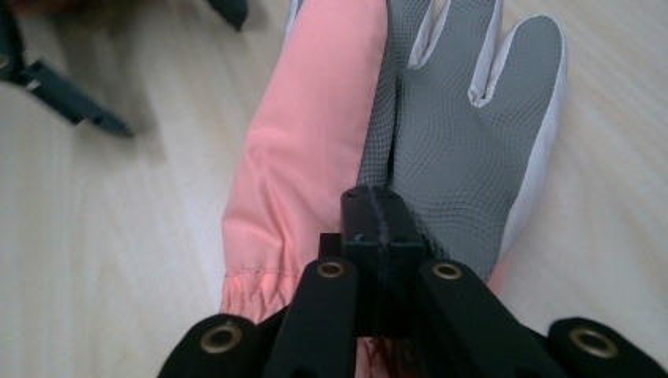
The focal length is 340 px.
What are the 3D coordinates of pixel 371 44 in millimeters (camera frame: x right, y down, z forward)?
(14, -52, 124)

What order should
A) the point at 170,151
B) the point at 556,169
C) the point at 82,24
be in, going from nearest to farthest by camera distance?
the point at 556,169 → the point at 170,151 → the point at 82,24

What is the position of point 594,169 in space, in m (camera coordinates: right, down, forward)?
(0.105, -0.008, 0.136)

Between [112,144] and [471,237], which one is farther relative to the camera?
[112,144]

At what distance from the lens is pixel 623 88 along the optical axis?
0.149 metres

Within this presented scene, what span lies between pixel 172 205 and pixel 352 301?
11.5 cm

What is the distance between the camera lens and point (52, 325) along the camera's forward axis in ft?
0.441

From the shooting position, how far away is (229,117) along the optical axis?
0.165 metres

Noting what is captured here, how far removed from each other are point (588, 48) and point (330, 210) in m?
0.147

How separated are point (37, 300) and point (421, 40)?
0.661ft

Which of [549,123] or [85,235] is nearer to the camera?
[549,123]

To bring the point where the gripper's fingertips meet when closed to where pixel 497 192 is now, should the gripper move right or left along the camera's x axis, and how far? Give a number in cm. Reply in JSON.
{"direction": "right", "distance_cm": 4.0}

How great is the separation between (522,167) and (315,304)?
0.085 meters

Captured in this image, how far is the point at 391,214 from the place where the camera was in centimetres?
9.0

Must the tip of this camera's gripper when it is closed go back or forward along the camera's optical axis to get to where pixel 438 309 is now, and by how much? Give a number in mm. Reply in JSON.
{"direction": "back", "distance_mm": 52}

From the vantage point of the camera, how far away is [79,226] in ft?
0.496

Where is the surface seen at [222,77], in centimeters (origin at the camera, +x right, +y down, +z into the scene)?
(-5.7, -5.7, 17.6)

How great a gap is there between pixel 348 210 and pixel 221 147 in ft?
0.295

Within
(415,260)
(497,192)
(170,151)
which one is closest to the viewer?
(415,260)

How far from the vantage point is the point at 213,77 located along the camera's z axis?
0.176 meters

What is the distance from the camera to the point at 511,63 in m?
0.145

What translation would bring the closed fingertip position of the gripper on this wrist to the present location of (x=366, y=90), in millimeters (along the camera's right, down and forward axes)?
(3, -42, 11)

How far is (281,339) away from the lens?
5.3 cm

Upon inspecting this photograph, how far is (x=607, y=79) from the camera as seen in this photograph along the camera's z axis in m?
0.151

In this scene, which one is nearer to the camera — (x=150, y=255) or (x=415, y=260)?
(x=415, y=260)

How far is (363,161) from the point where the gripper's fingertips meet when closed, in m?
0.019

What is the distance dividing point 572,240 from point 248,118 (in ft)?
0.474
